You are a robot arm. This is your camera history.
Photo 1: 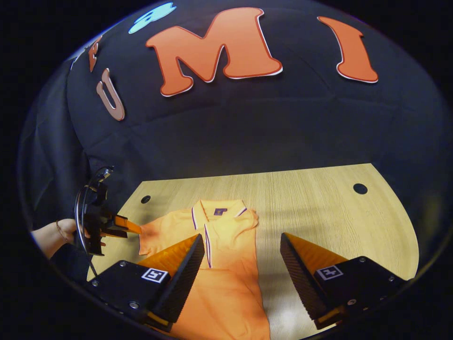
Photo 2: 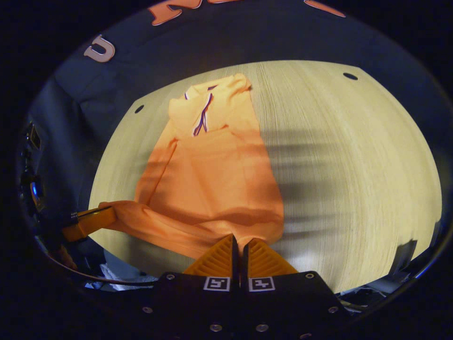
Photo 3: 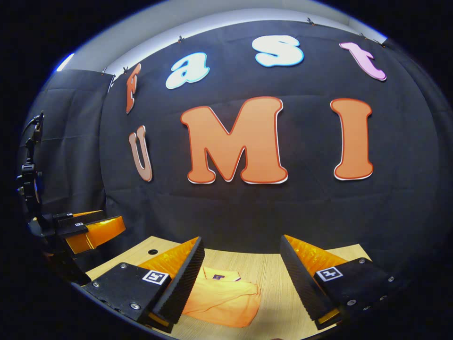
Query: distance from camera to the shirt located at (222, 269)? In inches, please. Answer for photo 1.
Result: 10.9
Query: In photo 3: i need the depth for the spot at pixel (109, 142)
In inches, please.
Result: 27.9
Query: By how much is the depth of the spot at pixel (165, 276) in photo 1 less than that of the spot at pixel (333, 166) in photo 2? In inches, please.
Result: 5.3
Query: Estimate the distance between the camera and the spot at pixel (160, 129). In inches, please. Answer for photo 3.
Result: 22.1
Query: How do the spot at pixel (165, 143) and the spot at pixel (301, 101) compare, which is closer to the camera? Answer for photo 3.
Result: spot at pixel (301, 101)
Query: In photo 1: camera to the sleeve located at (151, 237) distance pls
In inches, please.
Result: 16.2
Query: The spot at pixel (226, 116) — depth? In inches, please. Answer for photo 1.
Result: 16.5
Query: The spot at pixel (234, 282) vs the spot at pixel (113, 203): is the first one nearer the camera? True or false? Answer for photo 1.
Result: true
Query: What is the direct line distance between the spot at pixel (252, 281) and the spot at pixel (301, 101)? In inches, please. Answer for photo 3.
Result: 27.3
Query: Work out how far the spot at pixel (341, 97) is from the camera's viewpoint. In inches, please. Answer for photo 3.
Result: 13.2
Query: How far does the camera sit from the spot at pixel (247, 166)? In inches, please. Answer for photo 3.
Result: 18.9
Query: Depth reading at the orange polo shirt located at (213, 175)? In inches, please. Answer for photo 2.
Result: 9.5
